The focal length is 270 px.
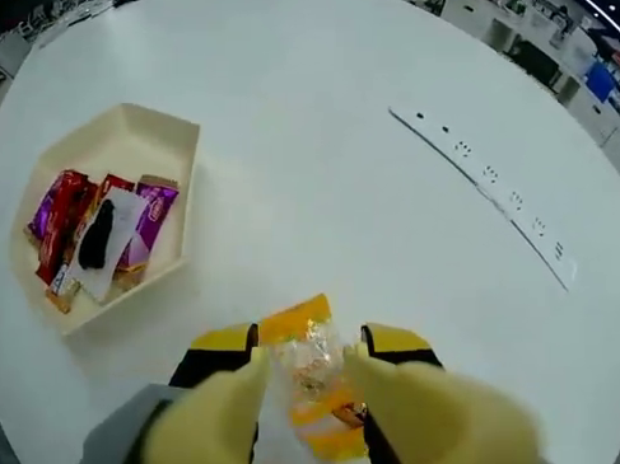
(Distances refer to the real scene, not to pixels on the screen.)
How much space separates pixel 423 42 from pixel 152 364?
614mm

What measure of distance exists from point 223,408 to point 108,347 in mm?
150

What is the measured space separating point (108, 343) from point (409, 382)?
18.7 centimetres

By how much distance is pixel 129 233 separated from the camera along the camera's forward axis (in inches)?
5.77

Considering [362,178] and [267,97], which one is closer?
[362,178]

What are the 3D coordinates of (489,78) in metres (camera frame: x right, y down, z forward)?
(0.350, -0.288, 0.368)

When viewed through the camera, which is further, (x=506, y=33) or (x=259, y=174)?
(x=506, y=33)

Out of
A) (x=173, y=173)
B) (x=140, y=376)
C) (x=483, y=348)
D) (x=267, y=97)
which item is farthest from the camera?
(x=267, y=97)

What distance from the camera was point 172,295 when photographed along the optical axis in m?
0.160

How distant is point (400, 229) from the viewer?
0.200 metres

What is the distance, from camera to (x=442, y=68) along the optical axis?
346 mm

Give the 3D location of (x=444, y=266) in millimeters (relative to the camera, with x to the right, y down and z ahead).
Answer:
(104, 28, 189)

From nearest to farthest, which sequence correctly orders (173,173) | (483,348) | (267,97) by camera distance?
1. (483,348)
2. (173,173)
3. (267,97)

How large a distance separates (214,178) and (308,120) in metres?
0.108

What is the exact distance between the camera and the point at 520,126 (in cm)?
30.3

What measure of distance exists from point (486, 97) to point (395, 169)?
283 millimetres

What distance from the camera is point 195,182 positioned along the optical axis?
20.1 centimetres

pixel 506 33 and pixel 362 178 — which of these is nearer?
pixel 362 178

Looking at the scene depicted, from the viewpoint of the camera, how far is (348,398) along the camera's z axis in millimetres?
129

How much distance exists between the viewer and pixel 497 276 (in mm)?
188

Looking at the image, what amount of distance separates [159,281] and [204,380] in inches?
4.81

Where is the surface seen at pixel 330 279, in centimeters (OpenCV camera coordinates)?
(1.4, 3.2, 17.8)

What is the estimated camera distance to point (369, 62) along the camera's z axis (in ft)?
1.034
